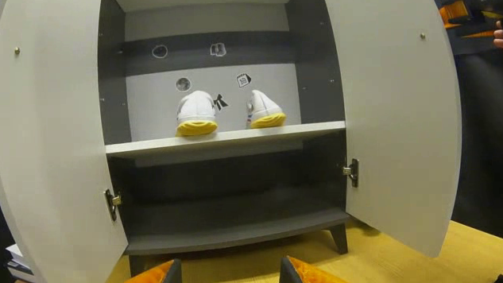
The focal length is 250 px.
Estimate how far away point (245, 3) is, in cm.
63.8
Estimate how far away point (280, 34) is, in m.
0.676
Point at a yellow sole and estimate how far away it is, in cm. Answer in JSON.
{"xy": [191, 128], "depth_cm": 39.3}
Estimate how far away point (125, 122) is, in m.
0.599
